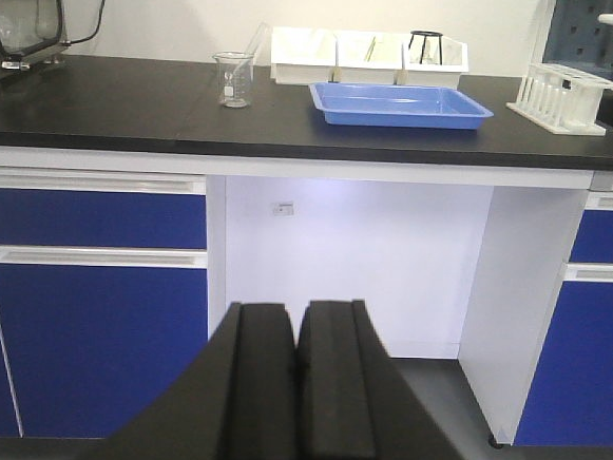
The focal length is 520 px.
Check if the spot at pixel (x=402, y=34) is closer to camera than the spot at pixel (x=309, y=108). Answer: no
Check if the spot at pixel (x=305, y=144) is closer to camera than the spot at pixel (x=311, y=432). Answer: no
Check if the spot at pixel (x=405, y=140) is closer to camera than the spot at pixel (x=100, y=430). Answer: yes
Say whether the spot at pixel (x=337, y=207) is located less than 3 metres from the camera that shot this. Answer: yes
